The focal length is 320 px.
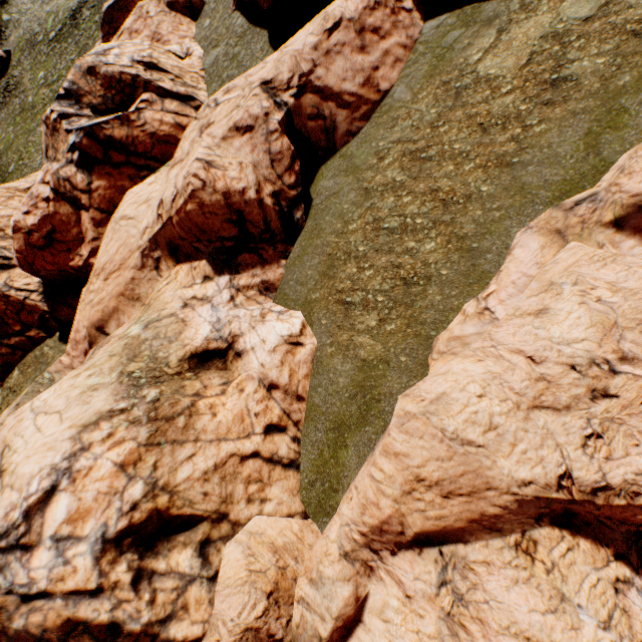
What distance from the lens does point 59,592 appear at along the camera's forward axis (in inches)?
279

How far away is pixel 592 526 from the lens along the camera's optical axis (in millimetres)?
5785

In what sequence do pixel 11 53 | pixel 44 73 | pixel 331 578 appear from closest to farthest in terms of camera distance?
pixel 331 578
pixel 44 73
pixel 11 53

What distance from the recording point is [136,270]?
15.1 metres

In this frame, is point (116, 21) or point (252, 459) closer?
point (252, 459)

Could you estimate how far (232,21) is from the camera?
2297 cm

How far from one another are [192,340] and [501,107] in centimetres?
1326

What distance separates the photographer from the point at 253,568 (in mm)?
7906

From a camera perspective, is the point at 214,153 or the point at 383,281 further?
the point at 214,153

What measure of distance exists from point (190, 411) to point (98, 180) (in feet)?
55.9

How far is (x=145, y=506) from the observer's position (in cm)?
815

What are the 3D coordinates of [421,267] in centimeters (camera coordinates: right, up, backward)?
(329, 175, -1046)

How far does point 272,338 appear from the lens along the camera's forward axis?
11.6m

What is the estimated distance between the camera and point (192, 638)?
7.46m

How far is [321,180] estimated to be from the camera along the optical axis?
1375cm

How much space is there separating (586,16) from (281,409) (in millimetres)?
15925

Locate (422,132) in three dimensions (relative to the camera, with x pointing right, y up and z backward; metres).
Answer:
(3.85, 7.11, -12.13)

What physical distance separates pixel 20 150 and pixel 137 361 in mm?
43307

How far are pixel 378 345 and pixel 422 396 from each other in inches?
128

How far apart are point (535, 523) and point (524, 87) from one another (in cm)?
1261

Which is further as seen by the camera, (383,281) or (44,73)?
(44,73)

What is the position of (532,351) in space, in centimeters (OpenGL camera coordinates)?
(426, -62, -647)

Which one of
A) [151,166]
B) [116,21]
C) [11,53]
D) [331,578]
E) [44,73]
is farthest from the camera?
[11,53]
